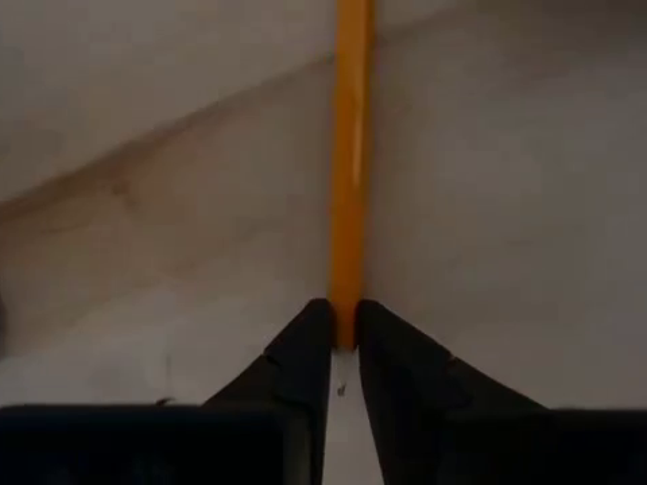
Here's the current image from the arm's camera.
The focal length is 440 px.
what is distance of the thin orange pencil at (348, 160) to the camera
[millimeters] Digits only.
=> 103
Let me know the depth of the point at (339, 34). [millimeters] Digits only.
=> 98
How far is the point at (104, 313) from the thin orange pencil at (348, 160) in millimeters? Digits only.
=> 81
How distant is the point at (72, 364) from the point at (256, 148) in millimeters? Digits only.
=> 86
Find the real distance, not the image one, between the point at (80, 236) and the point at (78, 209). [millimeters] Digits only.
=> 8
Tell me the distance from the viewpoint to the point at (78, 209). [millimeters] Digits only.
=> 115
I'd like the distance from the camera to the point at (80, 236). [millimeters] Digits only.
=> 117
